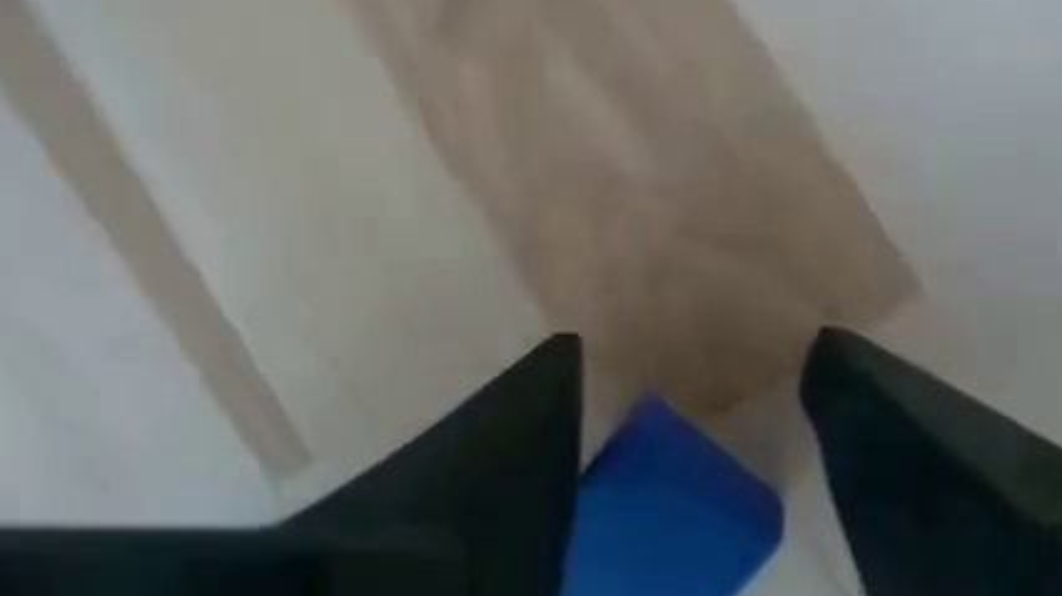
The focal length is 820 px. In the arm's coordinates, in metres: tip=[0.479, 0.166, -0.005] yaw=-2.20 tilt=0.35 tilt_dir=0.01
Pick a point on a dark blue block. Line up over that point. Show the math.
Dark blue block: pixel (669, 512)
Where the gripper would land: (709, 371)
Error right in the image ≈ -0.003 m
Error up in the image ≈ -0.015 m
Image right, in the arm's axes = (cos(yaw), sin(yaw)) = (cos(-2.20), sin(-2.20)) = (-0.589, -0.808)
Image up, in the arm's axes = (-sin(yaw), cos(yaw)) = (0.808, -0.589)
Move = error right * image right + error up * image up = -0.003 * (-0.589, -0.808) + (-0.015) * (0.808, -0.589) = (-0.010, 0.011) m
Target = tip + move = (0.479, 0.166) + (-0.010, 0.011) = (0.469, 0.177) m
Length of the move = sqrt((-0.010)^2 + 0.011^2) = 0.015 m
Lined up to begin with (within 0.02 m)? 0.015 < 0.02, so yes
